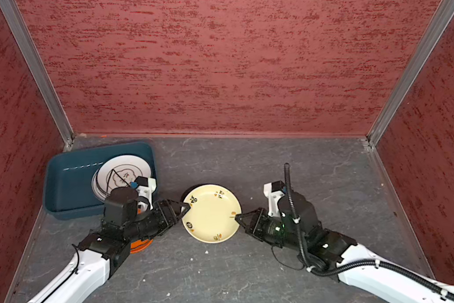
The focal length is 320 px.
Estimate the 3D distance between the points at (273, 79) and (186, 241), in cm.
60.6
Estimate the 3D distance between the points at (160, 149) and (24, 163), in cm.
45.4
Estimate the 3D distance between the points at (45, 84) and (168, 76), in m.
0.41
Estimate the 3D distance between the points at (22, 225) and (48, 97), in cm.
44.1
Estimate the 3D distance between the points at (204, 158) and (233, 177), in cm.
13.2
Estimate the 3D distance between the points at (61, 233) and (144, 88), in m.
0.55
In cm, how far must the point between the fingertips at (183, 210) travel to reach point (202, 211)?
4.9
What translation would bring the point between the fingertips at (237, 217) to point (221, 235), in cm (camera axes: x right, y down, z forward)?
-4.1, 4.3, -1.9
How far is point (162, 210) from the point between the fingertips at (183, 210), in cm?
10.8
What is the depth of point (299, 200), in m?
0.63
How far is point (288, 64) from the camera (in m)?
1.04
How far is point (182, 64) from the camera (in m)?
1.03
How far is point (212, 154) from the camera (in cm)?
119.9
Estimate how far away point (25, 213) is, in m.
1.00
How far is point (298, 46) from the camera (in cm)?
98.9
